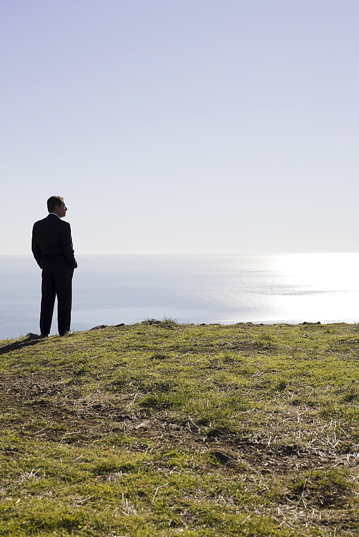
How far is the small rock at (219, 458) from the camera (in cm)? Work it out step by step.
Endpoints: (210, 452), (229, 462)
Real size ≈ 22.4 cm
Apparent size = √((229 - 210)² + (462 - 452)²) = 21 px
Focal length ≈ 400 px
Distance from the camera = focal length · real size / apparent size = 400 · 22.4 / 21 = 426.7 cm
